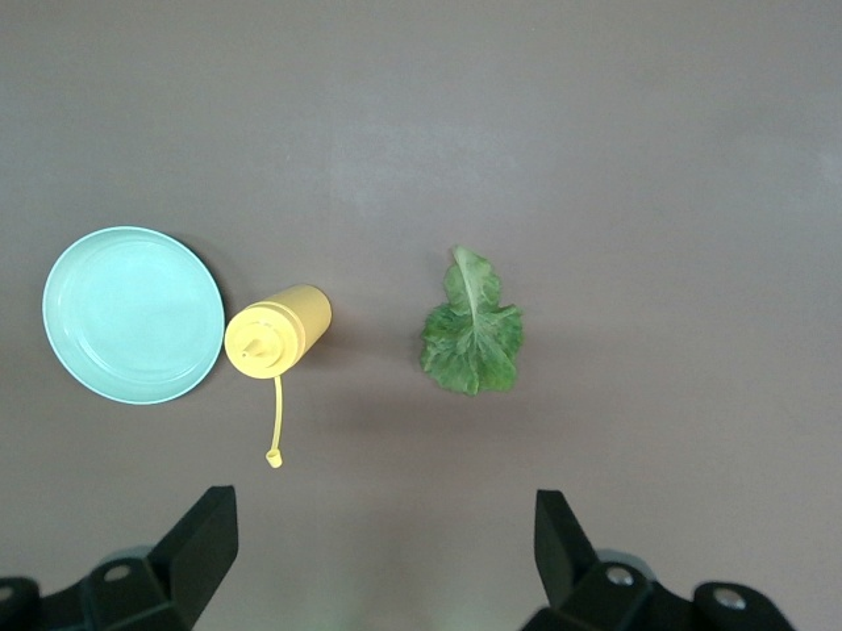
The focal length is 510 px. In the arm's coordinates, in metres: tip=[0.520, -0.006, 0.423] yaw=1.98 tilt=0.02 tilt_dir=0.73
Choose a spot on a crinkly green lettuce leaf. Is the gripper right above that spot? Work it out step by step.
Crinkly green lettuce leaf: at (472, 327)
Where the gripper would land: (408, 319)
Gap right in the picture ≈ 0.071 m
Gap up in the picture ≈ -0.007 m
Picture right, in the arm's axes = (cos(yaw), sin(yaw)) = (cos(1.98), sin(1.98)) = (-0.398, 0.917)
Picture up, in the arm's axes = (-sin(yaw), cos(yaw)) = (-0.917, -0.398)
Move = gap right × picture right + gap up × picture up = 0.071 × (-0.398, 0.917) + (-0.007) × (-0.917, -0.398) = (-0.022, 0.068) m
Goal = tip + move = (0.520, -0.006) + (-0.022, 0.068) = (0.498, 0.062) m
Distance to move = √((-0.022)² + 0.068²) = 0.071 m
Lined up (within 0.02 m)? 0.071 ≥ 0.02, so no
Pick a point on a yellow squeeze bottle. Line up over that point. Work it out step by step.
Yellow squeeze bottle: at (278, 330)
Where the gripper would land: (408, 319)
Gap right in the picture ≈ -0.104 m
Gap up in the picture ≈ 0.016 m (measured in the arm's xy plane; from this camera angle, the point appears below the landing spot)
Picture right, in the arm's axes = (cos(yaw), sin(yaw)) = (cos(1.98), sin(1.98)) = (-0.398, 0.917)
Picture up, in the arm's axes = (-sin(yaw), cos(yaw)) = (-0.917, -0.398)
Move = gap right × picture right + gap up × picture up = -0.104 × (-0.398, 0.917) + 0.016 × (-0.917, -0.398) = (0.027, -0.102) m
Goal = tip + move = (0.520, -0.006) + (0.027, -0.102) = (0.547, -0.108) m
Distance to move = √(0.027² + (-0.102)²) = 0.106 m
Already lined up (within 0.02 m)? 0.106 ≥ 0.02, so no
